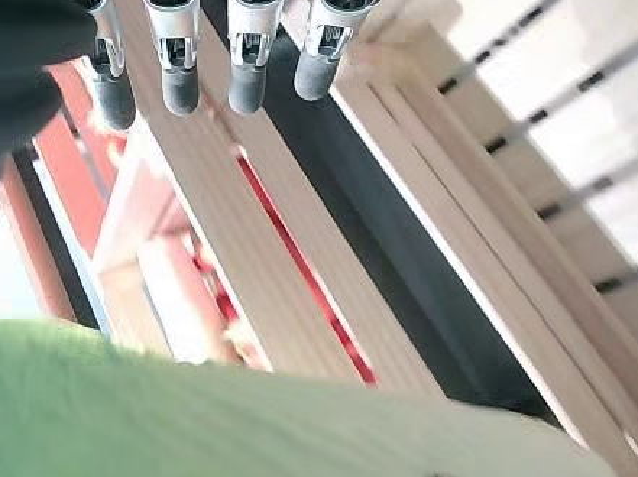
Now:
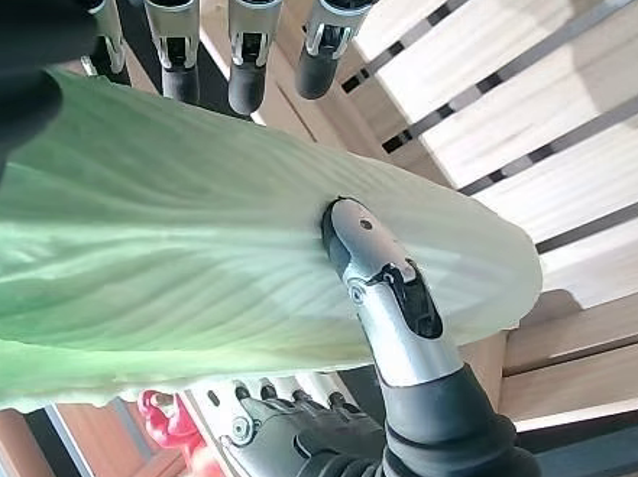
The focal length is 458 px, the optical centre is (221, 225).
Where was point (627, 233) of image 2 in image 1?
out of view
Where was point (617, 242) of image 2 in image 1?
out of view
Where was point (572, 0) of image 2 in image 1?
out of view
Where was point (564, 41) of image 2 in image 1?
out of view
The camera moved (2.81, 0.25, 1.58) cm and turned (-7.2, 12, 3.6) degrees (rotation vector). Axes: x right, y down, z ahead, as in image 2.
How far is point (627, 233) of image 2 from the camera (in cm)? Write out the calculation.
In image 1: out of view, so can't triangulate
Depth by eye ≈ 41.4 cm
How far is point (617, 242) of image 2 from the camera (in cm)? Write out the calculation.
In image 1: out of view, so can't triangulate
Depth by eye ≈ 42.0 cm
